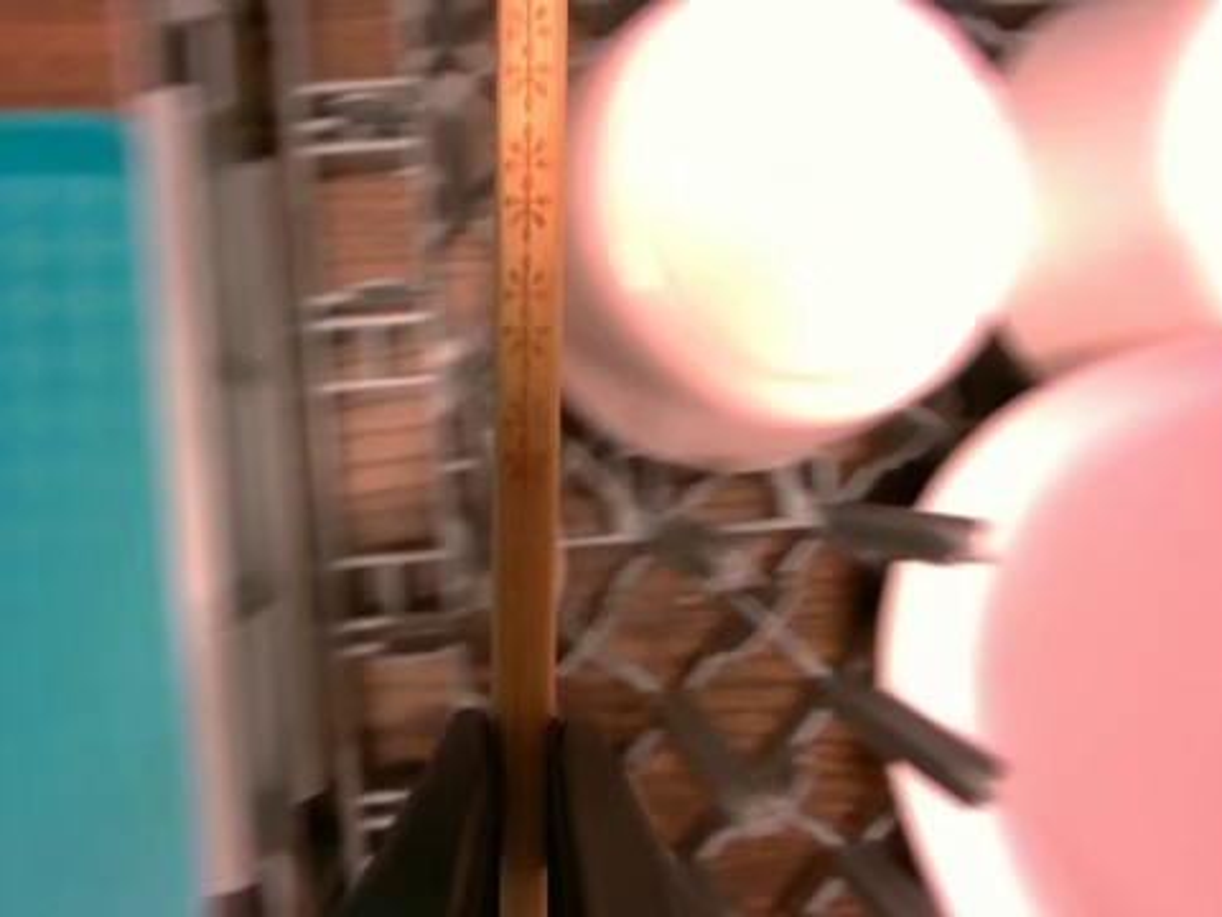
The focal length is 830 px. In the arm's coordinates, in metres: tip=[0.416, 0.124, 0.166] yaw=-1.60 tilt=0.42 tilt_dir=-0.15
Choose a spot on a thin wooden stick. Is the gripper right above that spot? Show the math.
Thin wooden stick: at (530, 215)
Spot straight below the gripper: (517, 758)
Error right in the image ≈ -0.001 m
Error up in the image ≈ 0.058 m
Image right, in the arm's axes = (cos(yaw), sin(yaw)) = (cos(-1.60), sin(-1.60)) = (-0.029, -1.000)
Image up, in the arm's axes = (-sin(yaw), cos(yaw)) = (1.000, -0.029)
Move = error right × image right + error up × image up = -0.001 × (-0.029, -1.000) + 0.058 × (1.000, -0.029) = (0.058, -0.001) m
Goal = tip + move = (0.416, 0.124) + (0.058, -0.001) = (0.474, 0.123) m
Length of the move = √(0.058² + (-0.001)²) = 0.058 m
Lined up (within 0.02 m)? 0.058 ≥ 0.02, so no
